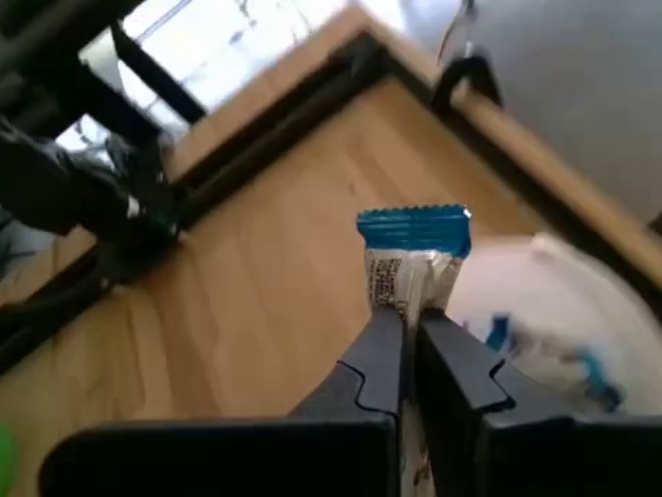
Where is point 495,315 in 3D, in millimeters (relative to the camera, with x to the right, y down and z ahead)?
(106, 43, 276)

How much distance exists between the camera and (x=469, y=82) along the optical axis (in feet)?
1.445

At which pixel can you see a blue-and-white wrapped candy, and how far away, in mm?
(414, 269), 99 mm

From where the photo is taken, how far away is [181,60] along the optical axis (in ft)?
9.340

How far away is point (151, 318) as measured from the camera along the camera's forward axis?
52.9 centimetres

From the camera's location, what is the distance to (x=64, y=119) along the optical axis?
2.884 ft

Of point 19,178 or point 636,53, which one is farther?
point 636,53

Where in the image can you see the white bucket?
[571,338]

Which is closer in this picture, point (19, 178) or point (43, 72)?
point (19, 178)

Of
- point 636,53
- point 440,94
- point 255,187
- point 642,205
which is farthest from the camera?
point 636,53

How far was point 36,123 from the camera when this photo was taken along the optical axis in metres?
0.866

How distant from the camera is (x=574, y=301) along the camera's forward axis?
23.2 centimetres

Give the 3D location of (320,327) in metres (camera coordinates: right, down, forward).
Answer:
(-0.008, 0.072, 0.407)

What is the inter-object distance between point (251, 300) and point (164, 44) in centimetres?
313.1

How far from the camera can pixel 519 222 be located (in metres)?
0.354

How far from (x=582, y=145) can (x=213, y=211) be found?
3.942ft

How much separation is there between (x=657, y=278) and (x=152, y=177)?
572mm

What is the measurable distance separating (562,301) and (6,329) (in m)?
0.682

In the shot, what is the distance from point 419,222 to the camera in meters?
0.100
